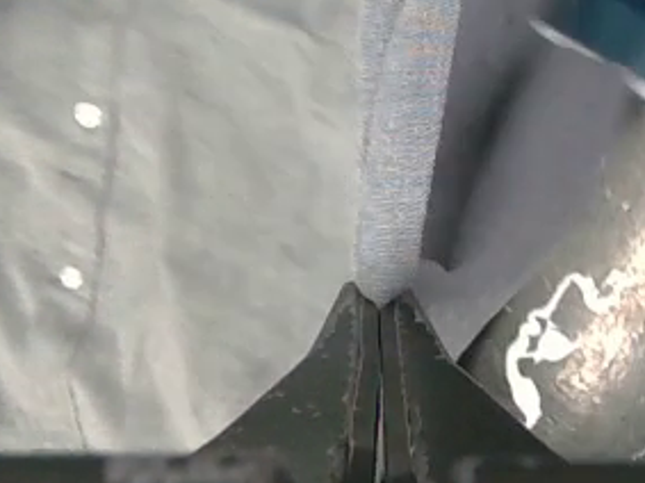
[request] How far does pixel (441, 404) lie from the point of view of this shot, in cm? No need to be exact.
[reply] 9 cm or so.
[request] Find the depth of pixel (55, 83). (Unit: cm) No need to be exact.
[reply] Pixel (55, 83) sits about 45 cm away.
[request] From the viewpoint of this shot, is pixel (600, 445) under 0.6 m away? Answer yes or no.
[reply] Yes
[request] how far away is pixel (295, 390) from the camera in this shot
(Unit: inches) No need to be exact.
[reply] 4 in, roughly.
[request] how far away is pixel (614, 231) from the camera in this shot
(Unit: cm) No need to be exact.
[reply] That's 34 cm.
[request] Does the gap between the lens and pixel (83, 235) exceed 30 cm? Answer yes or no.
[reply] Yes
